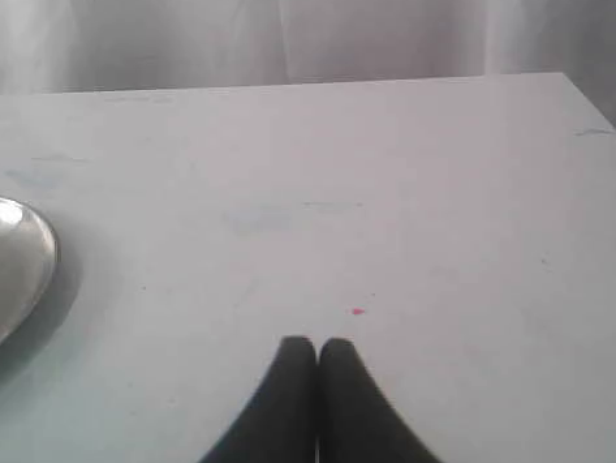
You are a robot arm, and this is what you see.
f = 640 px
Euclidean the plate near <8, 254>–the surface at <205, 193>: 0.144 metres
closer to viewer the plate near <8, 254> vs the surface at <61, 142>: the plate near <8, 254>
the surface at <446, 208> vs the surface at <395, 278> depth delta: 0.061 metres
